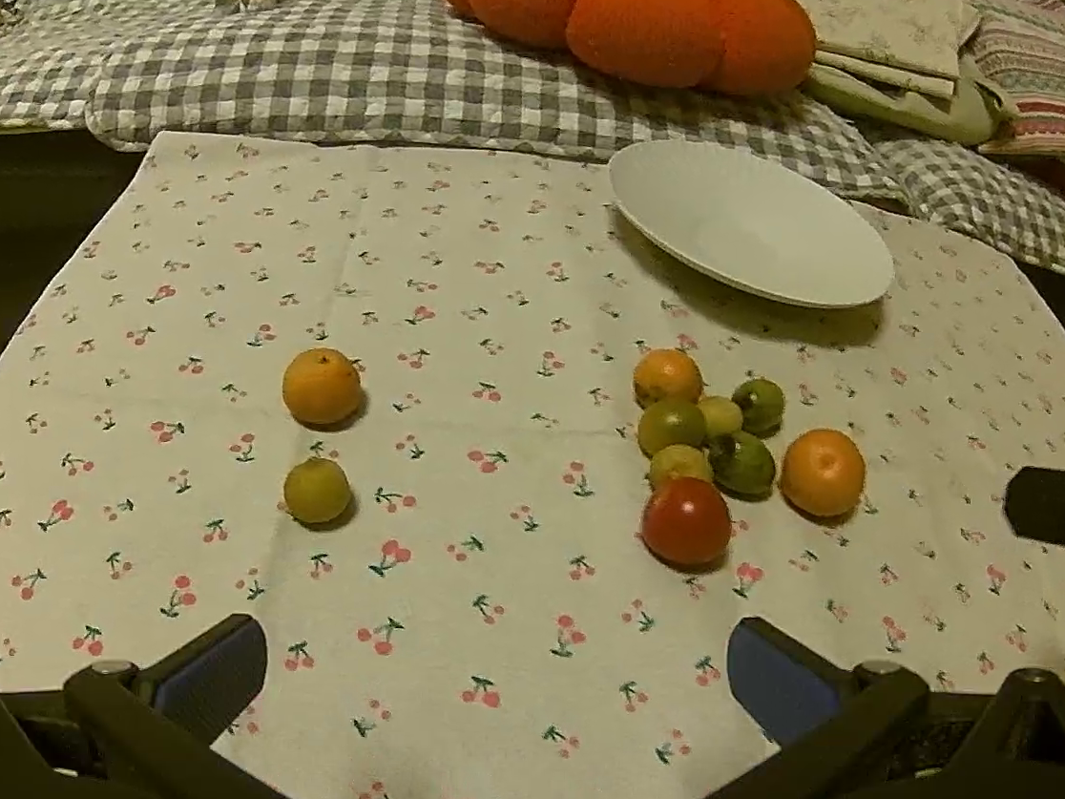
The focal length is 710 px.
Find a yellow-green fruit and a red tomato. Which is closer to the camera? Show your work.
Yellow-green fruit: pixel (668, 423), depth ≈ 31.7 cm
Red tomato: pixel (684, 527), depth ≈ 27.4 cm
Comparison: 27.4 < 31.7
Closer to the camera: red tomato
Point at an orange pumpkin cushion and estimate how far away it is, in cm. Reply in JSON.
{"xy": [674, 18], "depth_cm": 47.4}
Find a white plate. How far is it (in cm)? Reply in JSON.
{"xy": [732, 212], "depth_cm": 49.4}
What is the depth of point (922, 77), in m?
0.606
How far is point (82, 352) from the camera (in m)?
0.332
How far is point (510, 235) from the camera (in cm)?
44.3
